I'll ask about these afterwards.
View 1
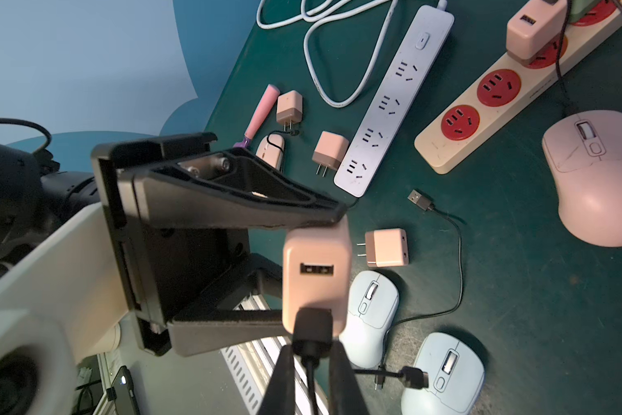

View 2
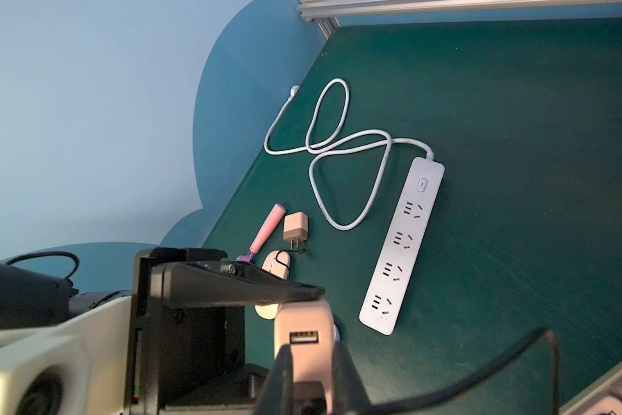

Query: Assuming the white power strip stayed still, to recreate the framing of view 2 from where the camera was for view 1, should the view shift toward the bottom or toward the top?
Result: toward the top
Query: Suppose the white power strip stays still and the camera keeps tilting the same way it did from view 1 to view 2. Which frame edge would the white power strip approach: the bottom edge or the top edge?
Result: the bottom edge
